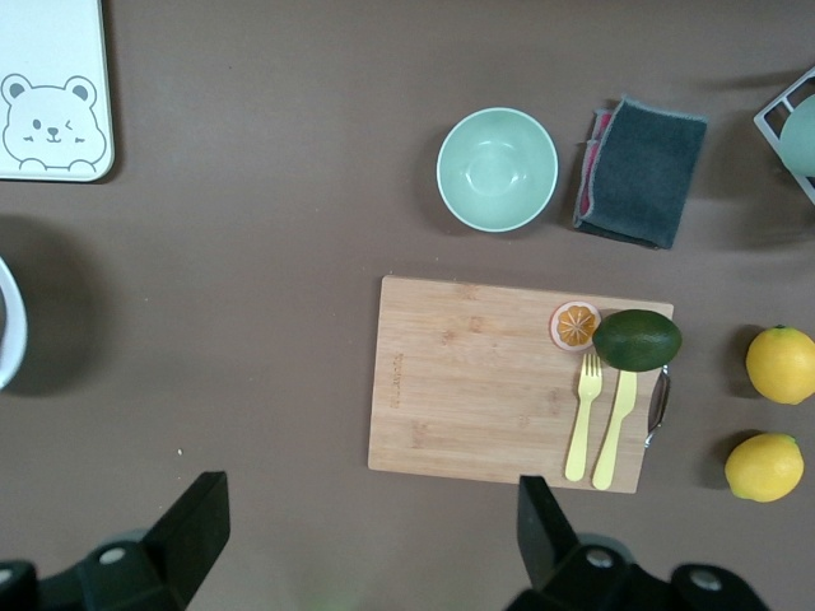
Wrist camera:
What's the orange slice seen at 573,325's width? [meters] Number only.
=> 0.049
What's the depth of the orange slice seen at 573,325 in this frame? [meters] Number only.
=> 0.549
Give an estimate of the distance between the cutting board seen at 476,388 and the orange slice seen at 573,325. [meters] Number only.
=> 0.131
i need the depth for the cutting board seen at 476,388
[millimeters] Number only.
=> 571
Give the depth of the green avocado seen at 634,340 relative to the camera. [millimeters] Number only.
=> 497
